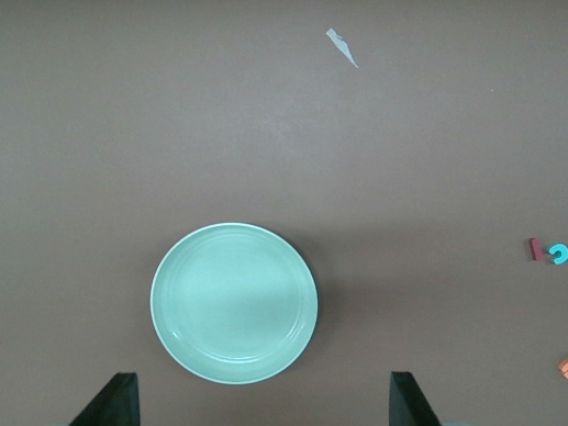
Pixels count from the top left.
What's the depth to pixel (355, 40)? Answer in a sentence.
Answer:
It's roughly 49.7 cm from the lens.
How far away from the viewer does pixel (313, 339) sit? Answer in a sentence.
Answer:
The depth is 52.8 cm.
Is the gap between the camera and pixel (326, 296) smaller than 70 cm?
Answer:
yes
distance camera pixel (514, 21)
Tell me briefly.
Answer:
Roughly 49.0 cm.
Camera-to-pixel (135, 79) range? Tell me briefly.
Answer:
Maybe 50.7 cm.
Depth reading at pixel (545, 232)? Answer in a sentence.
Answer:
It's roughly 50.9 cm from the lens.
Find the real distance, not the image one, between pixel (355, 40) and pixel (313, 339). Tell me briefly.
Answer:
Roughly 36.5 cm.
